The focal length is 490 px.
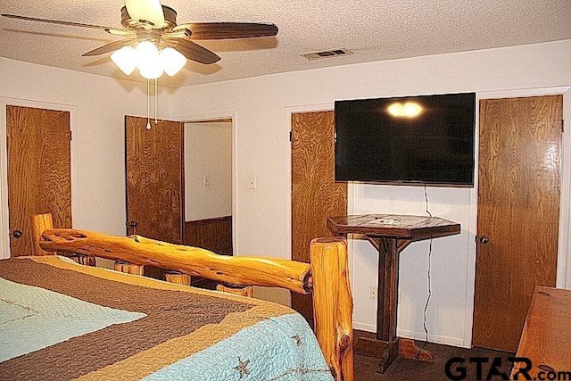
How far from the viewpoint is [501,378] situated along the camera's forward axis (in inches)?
126

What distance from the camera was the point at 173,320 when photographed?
1616 millimetres

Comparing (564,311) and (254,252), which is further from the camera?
(254,252)

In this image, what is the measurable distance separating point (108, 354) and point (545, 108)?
128 inches

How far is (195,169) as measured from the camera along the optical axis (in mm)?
5500

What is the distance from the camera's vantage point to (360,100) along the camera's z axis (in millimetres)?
3770

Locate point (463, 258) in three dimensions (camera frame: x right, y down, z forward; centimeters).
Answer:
(133, 51, 370)

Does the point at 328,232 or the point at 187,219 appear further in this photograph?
the point at 187,219

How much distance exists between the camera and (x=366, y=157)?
3.77 m

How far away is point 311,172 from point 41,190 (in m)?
2.25

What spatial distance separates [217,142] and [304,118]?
180 cm

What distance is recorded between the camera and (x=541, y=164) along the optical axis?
345cm

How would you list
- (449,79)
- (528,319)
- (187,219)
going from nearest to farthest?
(528,319) < (449,79) < (187,219)

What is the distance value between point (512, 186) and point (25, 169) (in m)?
3.72

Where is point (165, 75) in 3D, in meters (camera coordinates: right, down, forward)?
(-1.09, -1.05, 4.49)

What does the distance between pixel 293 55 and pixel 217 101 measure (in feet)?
4.33

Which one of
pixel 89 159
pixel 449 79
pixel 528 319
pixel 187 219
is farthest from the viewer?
pixel 187 219

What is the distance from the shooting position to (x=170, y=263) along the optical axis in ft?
7.00

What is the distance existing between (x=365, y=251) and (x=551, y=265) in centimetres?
137

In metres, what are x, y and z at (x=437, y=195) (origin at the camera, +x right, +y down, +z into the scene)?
(1.16, 0.04, 3.77)

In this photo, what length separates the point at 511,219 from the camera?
3.55 metres

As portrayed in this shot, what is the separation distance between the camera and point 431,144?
3.50m

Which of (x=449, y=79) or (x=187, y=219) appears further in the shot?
(x=187, y=219)
